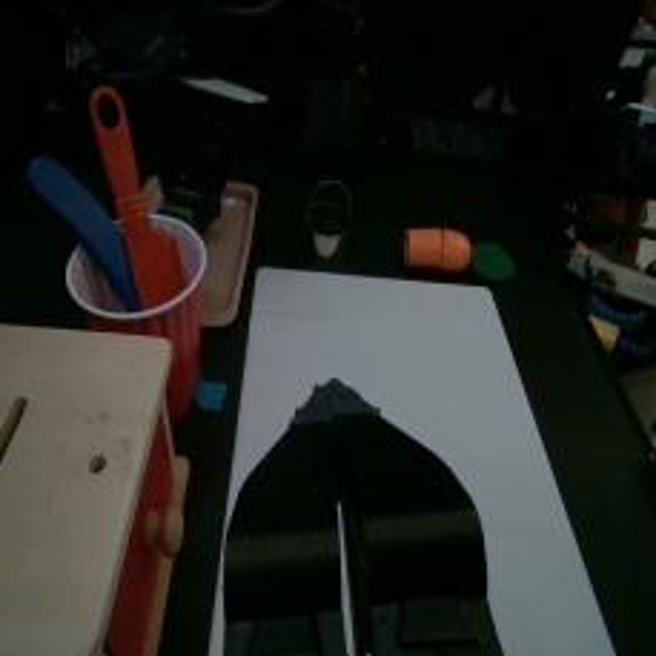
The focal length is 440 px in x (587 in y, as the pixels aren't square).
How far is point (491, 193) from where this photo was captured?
0.638 m

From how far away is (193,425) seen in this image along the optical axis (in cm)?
37.0

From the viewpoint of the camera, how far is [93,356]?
0.262 metres

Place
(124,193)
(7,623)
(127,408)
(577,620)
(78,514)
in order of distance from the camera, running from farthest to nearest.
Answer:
(124,193), (577,620), (127,408), (78,514), (7,623)

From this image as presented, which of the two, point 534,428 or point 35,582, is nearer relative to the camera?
point 35,582

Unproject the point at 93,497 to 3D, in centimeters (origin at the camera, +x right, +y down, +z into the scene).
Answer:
(-11.5, 6.2, 21.1)

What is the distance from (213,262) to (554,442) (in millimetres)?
374

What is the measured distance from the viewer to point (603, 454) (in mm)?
381

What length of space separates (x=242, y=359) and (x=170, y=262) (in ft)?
0.310

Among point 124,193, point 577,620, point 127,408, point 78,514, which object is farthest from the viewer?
point 124,193

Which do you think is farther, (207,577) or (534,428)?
(534,428)

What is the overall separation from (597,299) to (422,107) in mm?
385

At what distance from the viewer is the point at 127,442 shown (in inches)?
9.08

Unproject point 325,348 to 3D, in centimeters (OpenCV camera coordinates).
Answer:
(-0.3, 1.5, 42.7)

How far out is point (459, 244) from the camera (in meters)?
0.498

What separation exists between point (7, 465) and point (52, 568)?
55 millimetres

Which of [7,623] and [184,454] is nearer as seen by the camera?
[7,623]

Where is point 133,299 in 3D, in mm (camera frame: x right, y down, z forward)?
(-155, -17, 347)

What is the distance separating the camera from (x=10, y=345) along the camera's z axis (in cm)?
26.1

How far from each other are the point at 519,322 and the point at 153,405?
38.2cm

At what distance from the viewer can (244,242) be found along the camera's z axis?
52.1cm

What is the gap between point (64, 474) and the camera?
0.216m

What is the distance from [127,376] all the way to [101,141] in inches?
6.09
